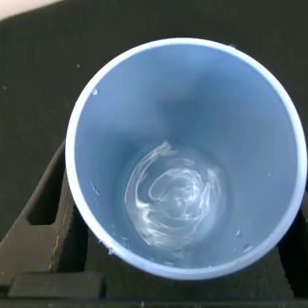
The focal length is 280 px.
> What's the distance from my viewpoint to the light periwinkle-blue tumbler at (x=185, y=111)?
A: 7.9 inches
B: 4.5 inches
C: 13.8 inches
B
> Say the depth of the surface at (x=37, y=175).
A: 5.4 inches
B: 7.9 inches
B
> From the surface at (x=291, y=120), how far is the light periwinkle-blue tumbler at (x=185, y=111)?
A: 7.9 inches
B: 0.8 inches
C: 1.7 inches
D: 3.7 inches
C
